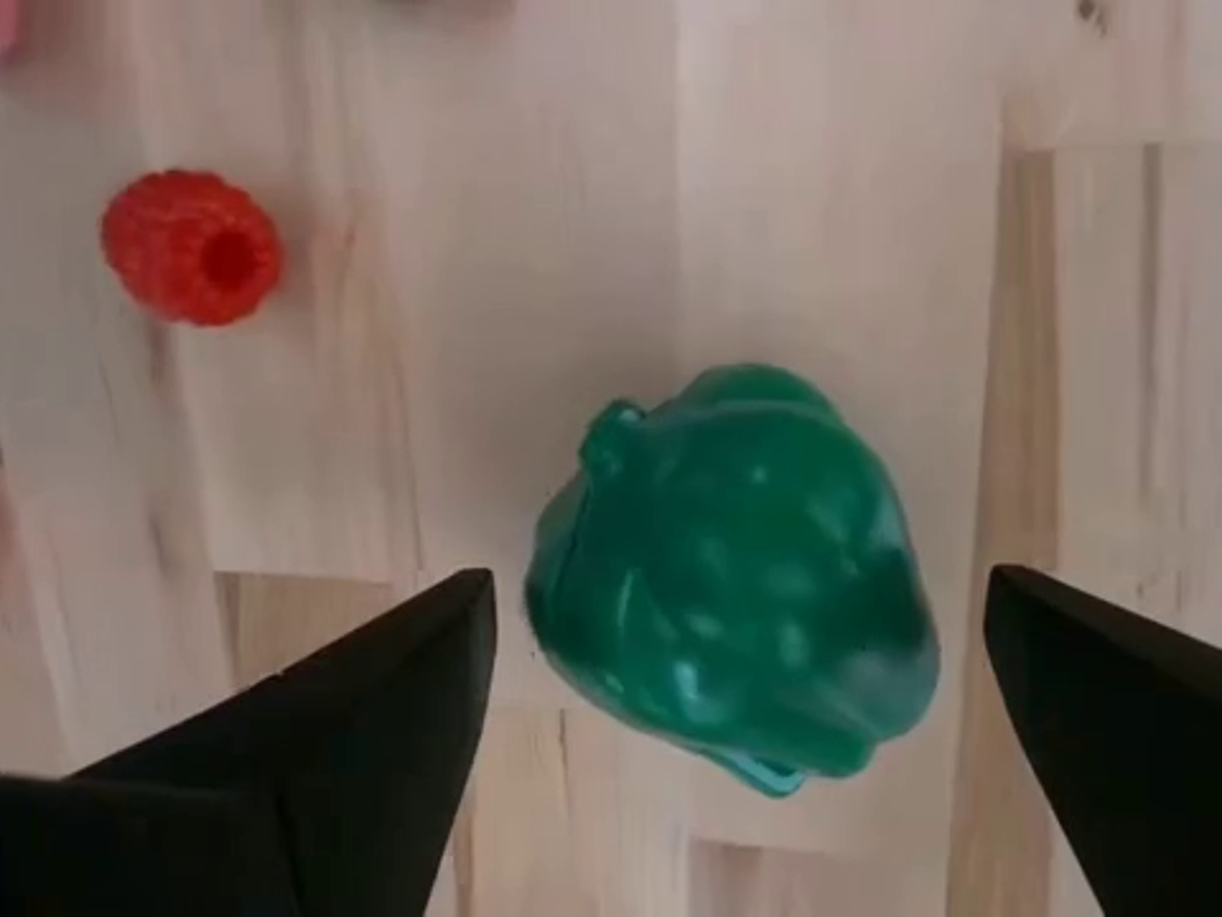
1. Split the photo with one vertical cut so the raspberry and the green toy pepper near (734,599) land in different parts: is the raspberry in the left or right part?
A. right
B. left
B. left
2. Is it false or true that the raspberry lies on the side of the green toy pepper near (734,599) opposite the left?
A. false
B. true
A. false
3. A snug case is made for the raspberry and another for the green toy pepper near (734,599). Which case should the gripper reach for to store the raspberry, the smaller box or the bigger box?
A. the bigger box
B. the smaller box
B. the smaller box
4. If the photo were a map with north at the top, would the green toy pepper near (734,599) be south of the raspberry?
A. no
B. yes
B. yes
